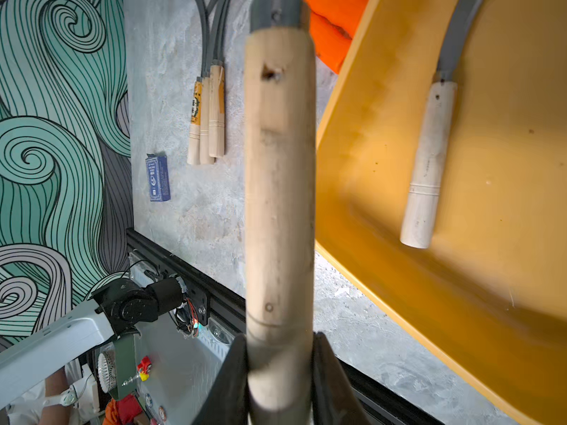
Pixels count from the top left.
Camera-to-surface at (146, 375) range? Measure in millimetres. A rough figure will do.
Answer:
697 mm
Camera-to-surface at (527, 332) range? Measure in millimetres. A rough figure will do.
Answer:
192 mm
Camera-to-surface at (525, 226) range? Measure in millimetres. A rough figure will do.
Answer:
187 mm
